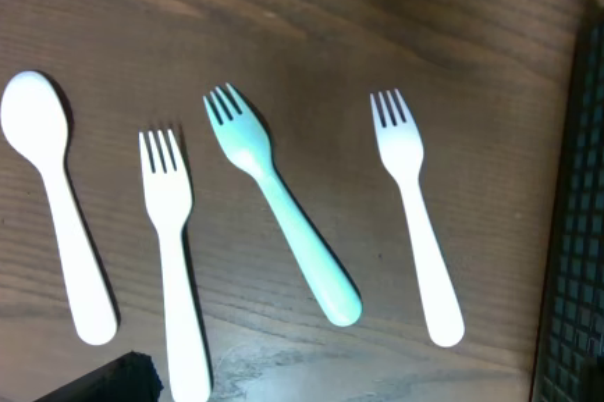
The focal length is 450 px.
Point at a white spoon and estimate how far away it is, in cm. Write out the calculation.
Pixel: (31, 113)
Edges: (17, 73), (107, 341)
Span in pixels = sqrt((107 - 17)^2 + (341 - 73)^2) = 283 px
Actual span ≈ 16.1 cm
Distance from the camera = focal length * actual span / span in pixels = 450 * 16.1 / 283 = 25.6 cm
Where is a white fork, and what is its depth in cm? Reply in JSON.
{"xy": [167, 195], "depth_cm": 26.0}
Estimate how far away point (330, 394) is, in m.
0.27
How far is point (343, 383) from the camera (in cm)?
27.4
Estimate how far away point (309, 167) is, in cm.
27.1
